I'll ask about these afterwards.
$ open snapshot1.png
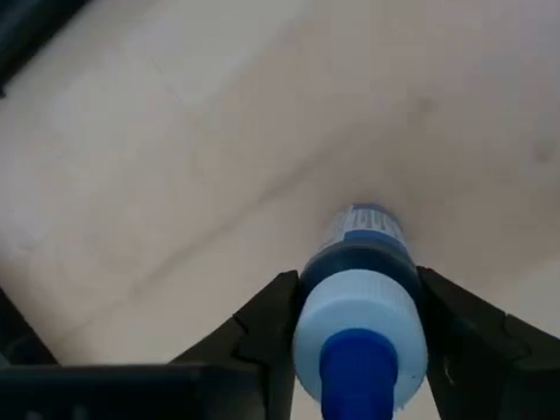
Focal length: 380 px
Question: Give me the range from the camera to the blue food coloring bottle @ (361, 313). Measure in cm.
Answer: roughly 6.8 cm

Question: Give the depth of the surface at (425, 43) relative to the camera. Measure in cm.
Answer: roughly 14.5 cm

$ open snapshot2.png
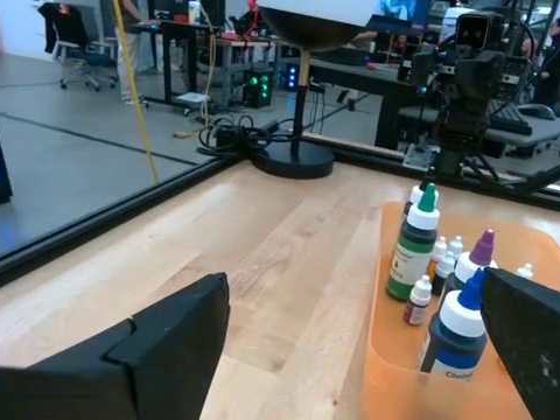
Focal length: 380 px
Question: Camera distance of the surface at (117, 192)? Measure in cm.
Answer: roughly 241.1 cm

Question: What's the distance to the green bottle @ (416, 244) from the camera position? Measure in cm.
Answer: roughly 34.1 cm

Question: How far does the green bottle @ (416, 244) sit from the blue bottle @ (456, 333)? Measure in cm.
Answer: roughly 13.5 cm

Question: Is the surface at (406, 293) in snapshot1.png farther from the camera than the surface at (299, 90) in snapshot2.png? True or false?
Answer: false

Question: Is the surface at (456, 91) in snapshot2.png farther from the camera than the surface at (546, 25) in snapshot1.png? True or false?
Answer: true

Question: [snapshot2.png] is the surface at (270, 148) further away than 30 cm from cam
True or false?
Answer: true

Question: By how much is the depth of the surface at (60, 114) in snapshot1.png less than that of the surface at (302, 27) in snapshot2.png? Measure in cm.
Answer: 36.1 cm

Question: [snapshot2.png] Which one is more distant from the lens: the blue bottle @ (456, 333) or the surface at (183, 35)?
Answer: the surface at (183, 35)

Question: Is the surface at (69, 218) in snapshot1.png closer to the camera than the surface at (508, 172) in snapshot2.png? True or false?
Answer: true

